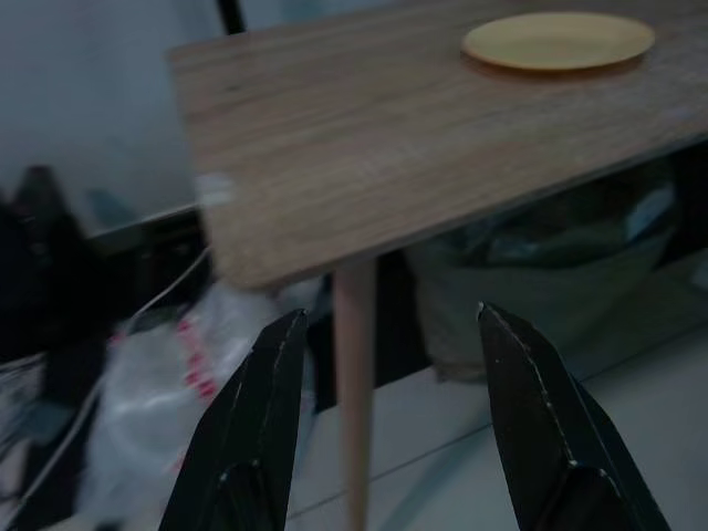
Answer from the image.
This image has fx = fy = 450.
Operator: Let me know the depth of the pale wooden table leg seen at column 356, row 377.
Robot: Roughly 444mm.
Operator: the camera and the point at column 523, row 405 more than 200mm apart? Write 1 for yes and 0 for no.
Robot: 0
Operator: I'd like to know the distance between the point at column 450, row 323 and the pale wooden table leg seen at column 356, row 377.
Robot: Estimated: 452mm.
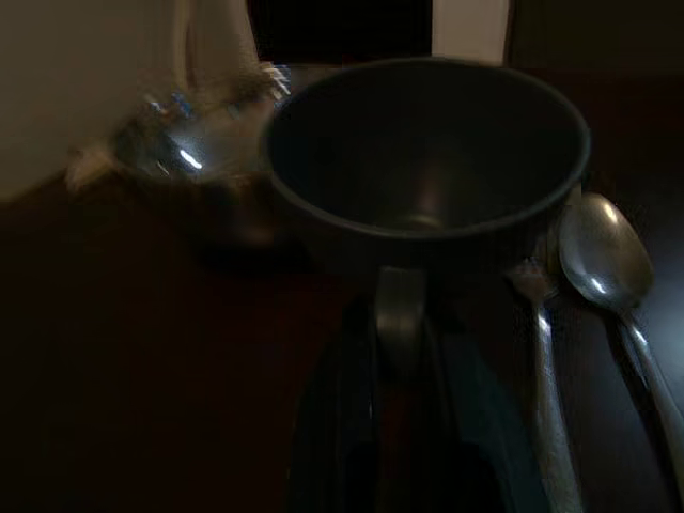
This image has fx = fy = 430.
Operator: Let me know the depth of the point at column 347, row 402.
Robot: Roughly 73mm.
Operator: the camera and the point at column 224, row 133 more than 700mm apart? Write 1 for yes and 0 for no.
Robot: 0
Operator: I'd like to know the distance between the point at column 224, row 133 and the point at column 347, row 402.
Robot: Estimated: 287mm.
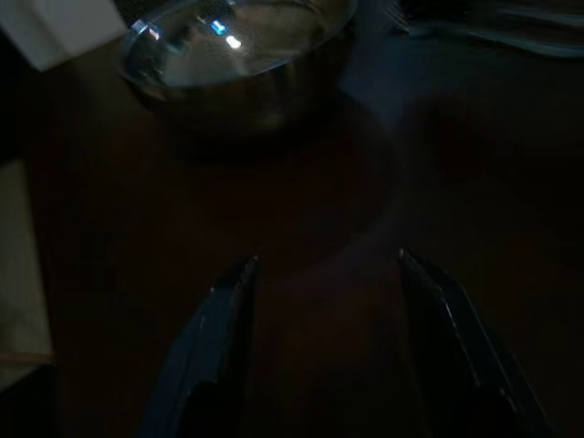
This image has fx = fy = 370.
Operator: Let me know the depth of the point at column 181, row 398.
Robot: Roughly 62mm.
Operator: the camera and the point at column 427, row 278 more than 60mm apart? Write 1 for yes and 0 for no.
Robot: 1
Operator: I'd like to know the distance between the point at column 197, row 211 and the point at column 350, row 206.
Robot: Estimated: 96mm.
